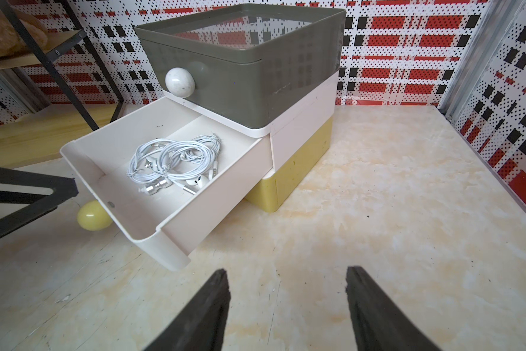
> The yellow ball knob at pixel <93, 219>: how far in front of the fingers, along the direction the hand points, in centimeters?
9.0
> How much does the wrist need to advance for the fingertips to be even with the white ball knob at pixel <180, 84>, in centimeters?
16.4
> For alignment with the white ball knob at pixel <180, 84>, is a rightward move of the end effector required? Answer yes or no.
no
> Left/right offset of the yellow ball knob at pixel <93, 219> with respect to the end effector, in centimeters? Count right as positive.
-19.0
> on the wrist cam picture how far up or down is the white ball knob at pixel <180, 84> from where the fingers aim
I need it in centimeters. Count up as positive.
+6.9
